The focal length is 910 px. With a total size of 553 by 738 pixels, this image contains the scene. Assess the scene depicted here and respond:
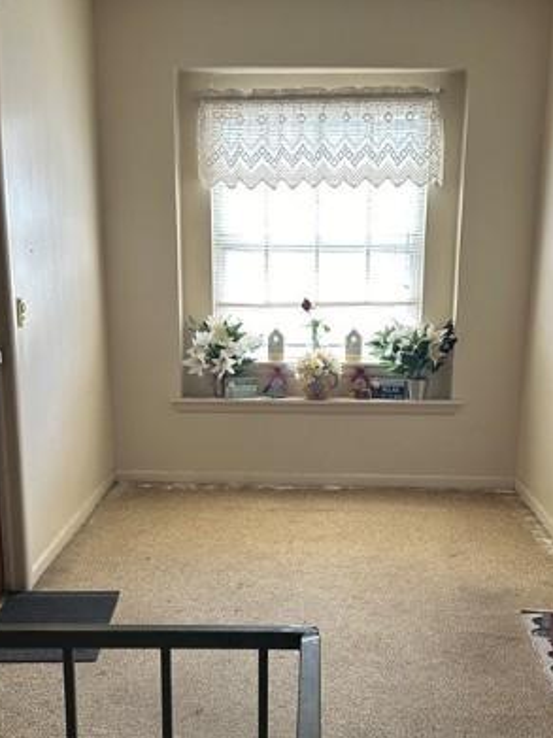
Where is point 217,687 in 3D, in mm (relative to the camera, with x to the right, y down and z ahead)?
(-184, 1005, 2763)

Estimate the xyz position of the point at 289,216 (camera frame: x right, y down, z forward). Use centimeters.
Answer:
(7, -85, 529)

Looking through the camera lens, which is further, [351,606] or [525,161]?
[525,161]

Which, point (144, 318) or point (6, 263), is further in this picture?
point (144, 318)

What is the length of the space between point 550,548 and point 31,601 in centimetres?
231

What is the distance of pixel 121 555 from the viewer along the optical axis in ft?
13.1

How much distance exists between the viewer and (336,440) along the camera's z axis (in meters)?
5.11

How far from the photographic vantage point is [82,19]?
4.64 metres

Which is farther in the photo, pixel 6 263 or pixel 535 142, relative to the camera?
pixel 535 142

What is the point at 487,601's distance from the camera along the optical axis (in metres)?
3.49

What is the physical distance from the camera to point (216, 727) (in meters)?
2.53

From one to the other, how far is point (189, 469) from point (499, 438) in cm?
176

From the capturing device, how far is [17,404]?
11.6 ft

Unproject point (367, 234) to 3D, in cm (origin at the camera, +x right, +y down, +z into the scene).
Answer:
(51, -74, 527)

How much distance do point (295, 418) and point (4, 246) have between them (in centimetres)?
213

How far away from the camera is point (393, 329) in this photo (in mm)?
5226

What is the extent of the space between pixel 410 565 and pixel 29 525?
1.62 metres

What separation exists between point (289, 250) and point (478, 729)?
10.9 feet

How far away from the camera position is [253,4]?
481cm

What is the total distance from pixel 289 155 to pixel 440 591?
2.64 m

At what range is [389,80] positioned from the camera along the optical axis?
508cm
